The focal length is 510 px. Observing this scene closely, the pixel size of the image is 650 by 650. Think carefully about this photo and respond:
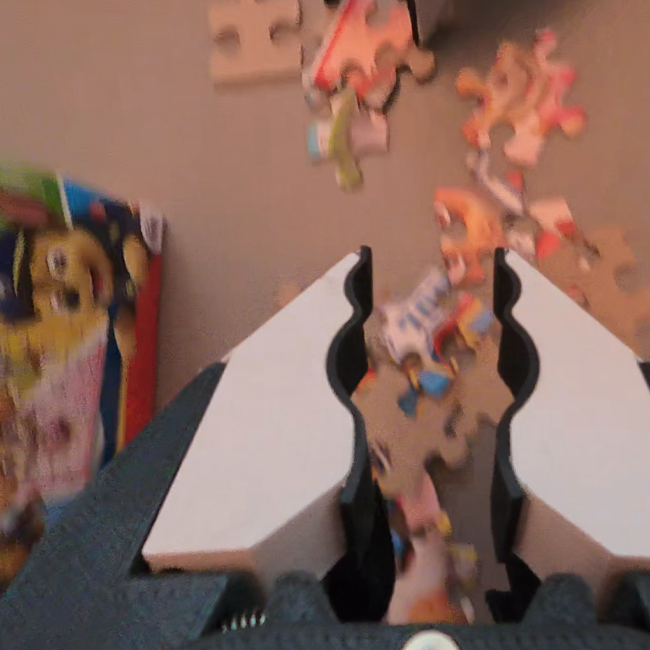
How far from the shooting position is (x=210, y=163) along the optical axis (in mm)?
234

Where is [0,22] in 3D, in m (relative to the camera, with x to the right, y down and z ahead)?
(-0.143, -0.142, 0.274)

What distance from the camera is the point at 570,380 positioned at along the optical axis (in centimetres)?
8.2

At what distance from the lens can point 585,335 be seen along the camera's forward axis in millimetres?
91

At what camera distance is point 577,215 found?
0.178 m

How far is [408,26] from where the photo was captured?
0.202 metres

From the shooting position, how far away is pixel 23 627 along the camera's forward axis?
0.066 meters

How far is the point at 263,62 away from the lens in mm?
225

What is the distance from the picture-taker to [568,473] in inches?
2.65

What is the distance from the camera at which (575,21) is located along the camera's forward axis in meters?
0.178
